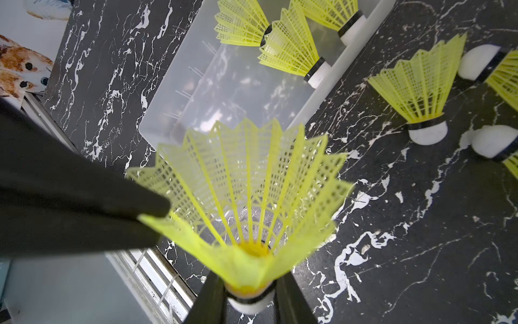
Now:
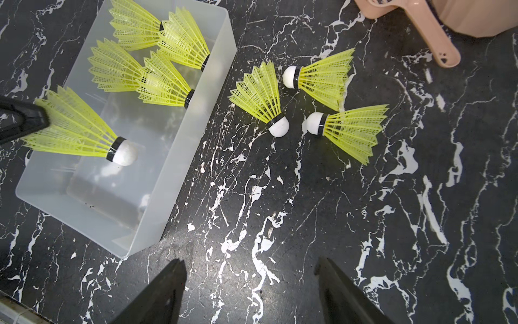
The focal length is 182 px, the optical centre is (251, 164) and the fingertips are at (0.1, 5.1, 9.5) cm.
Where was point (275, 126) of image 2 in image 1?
[425, 131]
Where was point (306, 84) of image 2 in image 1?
[508, 79]
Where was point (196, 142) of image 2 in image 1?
[304, 122]
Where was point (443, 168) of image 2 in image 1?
out of view
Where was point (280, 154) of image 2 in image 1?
[412, 165]
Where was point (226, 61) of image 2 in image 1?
[376, 25]
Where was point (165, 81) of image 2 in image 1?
[296, 43]
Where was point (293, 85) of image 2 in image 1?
[479, 76]
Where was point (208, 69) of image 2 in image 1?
[353, 34]
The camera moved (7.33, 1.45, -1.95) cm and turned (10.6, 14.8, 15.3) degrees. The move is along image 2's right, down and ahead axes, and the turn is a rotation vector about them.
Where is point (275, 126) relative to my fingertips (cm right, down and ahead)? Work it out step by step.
Same point in image 1: (425, 131)
Lens distortion: small
Without the rotation = (425, 131) rotated by (-10.6, -14.8, -15.3) degrees = (341, 137)
Parallax in x = 341 − 275 = 66 px
Pixels from centre = 341 − 251 = 90 px
Depth = (focal length × move right − pixels from centre × move ahead) / parallax = (182 × 7.33 − 90 × (-1.95)) / 66 = (1334.06 − (-175.5)) / 66 = 1509.56 / 66 = 22.9 cm
Right of the camera ≈ 3.0 cm
Down from the camera ≈ -4.4 cm
Offset = (right, down, depth) − fingertips = (3.0, -4.4, 22.9) − (0.1, 5.1, 9.5) = (2.9, -9.5, 13.4) cm
Is that point where the fingertips would close? no
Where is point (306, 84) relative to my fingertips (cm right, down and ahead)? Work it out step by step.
Same point in image 1: (508, 79)
Lens distortion: small
Without the rotation = (508, 79) rotated by (-10.6, -14.8, -15.3) degrees = (375, 91)
Parallax in x = 375 − 306 = 69 px
Pixels from centre = 375 − 251 = 124 px
Depth = (focal length × move right − pixels from centre × move ahead) / parallax = (182 × 7.33 − 124 × (-1.95)) / 69 = (1334.06 − (-241.8)) / 69 = 1575.86 / 69 = 22.8 cm
Right of the camera ≈ 6.9 cm
Down from the camera ≈ -9.4 cm
Offset = (right, down, depth) − fingertips = (6.9, -9.4, 22.8) − (0.1, 5.1, 9.5) = (6.8, -14.5, 13.3) cm
Is that point where the fingertips would close? no
